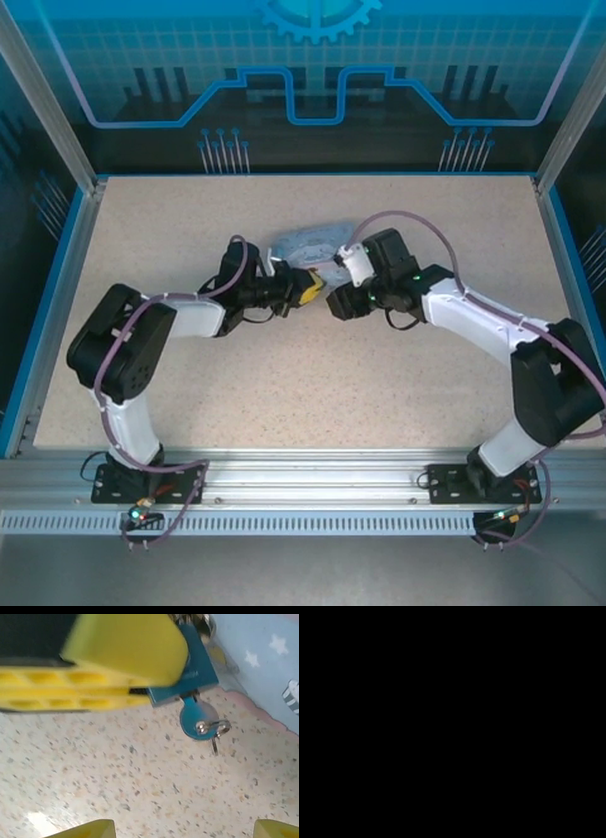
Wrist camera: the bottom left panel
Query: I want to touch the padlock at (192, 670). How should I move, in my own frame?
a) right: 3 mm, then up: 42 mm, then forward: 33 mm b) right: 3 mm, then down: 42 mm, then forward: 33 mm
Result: a)
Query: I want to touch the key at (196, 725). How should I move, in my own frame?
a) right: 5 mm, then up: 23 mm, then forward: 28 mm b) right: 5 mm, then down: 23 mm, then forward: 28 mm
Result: a)
